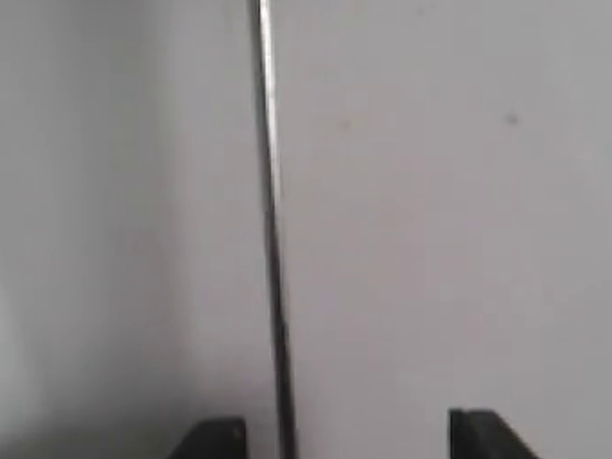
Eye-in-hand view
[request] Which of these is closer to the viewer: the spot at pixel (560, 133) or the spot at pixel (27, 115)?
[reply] spot at pixel (27, 115)
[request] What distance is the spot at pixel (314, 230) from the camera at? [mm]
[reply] 127
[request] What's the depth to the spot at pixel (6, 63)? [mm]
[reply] 110
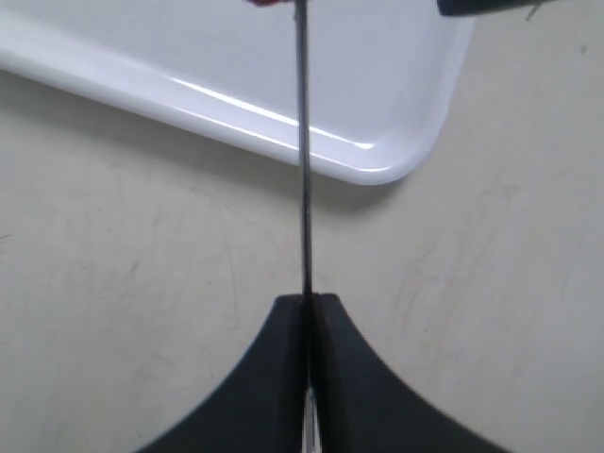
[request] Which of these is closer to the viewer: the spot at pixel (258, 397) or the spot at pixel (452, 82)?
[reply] spot at pixel (258, 397)
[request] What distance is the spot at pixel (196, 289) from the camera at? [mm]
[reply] 183
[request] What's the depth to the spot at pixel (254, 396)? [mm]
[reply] 73
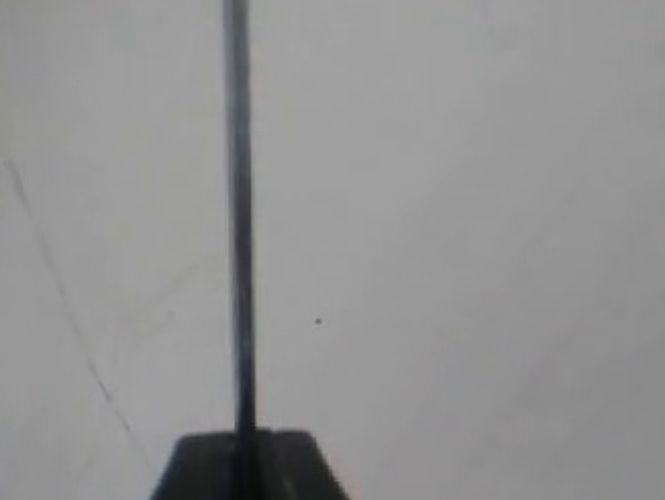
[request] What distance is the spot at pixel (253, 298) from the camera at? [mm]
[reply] 242
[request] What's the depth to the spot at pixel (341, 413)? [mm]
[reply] 255
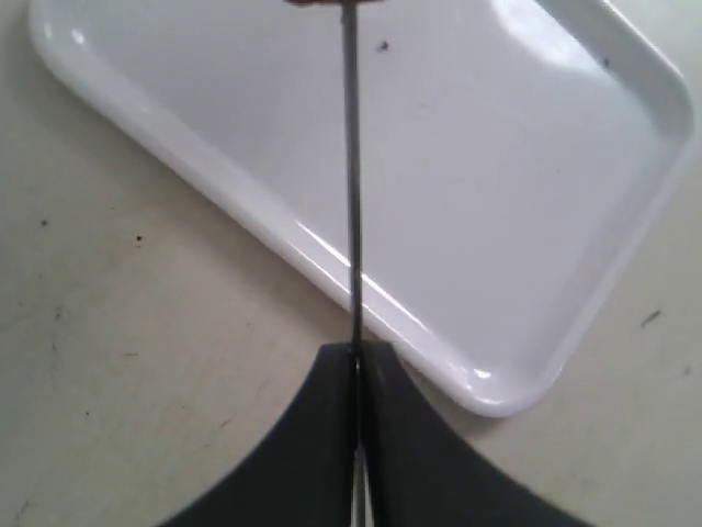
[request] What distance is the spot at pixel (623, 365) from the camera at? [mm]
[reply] 261
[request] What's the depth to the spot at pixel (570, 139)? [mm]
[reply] 264
